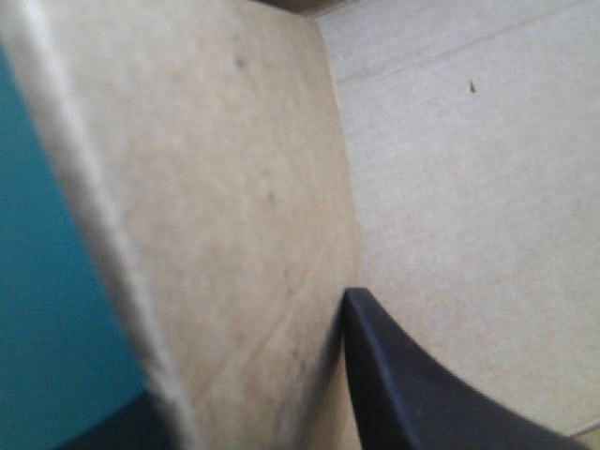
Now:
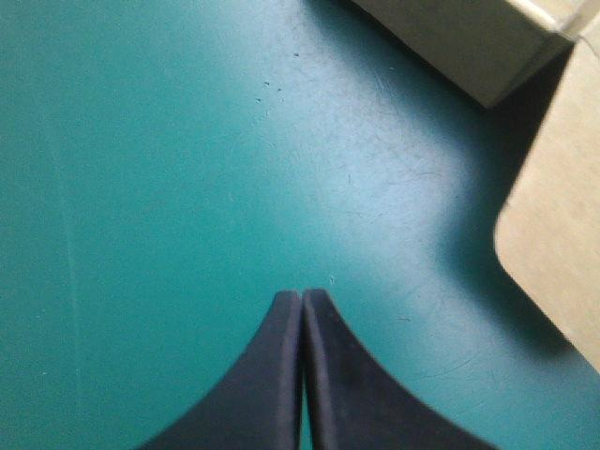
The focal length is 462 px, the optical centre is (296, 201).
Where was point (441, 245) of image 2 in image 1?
out of view
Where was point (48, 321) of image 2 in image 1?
out of view
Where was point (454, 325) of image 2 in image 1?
out of view
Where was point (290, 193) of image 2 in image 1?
out of view
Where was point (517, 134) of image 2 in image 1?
out of view
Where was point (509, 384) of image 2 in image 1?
out of view
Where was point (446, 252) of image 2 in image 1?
out of view
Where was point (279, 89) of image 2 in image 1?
out of view
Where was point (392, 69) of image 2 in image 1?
out of view
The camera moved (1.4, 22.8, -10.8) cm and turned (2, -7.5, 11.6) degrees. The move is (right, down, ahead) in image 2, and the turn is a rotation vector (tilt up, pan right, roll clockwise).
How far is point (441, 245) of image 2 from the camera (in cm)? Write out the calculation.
Match in image 1: out of view, so can't triangulate
Estimated depth ≈ 29.1 cm
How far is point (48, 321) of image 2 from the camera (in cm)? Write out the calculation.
Match in image 1: out of view, so can't triangulate
Estimated depth ≈ 32.1 cm
